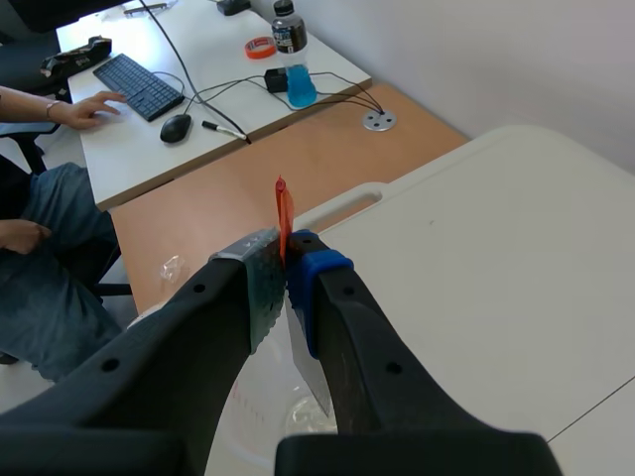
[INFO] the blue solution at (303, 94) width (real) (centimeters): 6.3
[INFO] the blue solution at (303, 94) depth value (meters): 0.904
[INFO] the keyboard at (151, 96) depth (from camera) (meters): 1.017
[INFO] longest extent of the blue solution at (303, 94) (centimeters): 9.3
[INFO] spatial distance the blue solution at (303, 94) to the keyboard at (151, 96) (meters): 0.424
